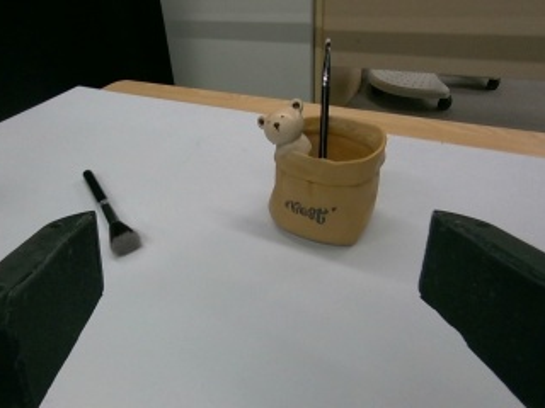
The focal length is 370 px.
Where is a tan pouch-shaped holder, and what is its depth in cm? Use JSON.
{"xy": [322, 201], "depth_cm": 25.9}
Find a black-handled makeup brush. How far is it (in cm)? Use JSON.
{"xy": [123, 237], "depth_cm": 29.9}
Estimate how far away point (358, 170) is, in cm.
24.0
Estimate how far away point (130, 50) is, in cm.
157.5
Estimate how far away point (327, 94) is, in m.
0.282
